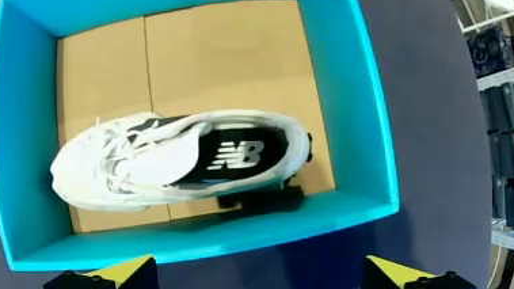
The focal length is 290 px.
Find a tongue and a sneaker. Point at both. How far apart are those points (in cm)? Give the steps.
Tongue: pixel (168, 159), depth ~ 22.6 cm
Sneaker: pixel (139, 162), depth ~ 23.9 cm
Difference in the image plane ~ 3.3 cm
Depth difference = 23.9 - 22.6 = 1.3 cm
Total distance = sqrt(difference in the image plane**2 + depth difference**2) = sqrt(3.3**2 + 1.3**2) = 3.5 cm
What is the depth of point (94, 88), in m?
0.324
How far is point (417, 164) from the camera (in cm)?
37.5
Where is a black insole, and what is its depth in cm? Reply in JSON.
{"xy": [235, 155], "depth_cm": 29.6}
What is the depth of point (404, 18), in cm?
37.9
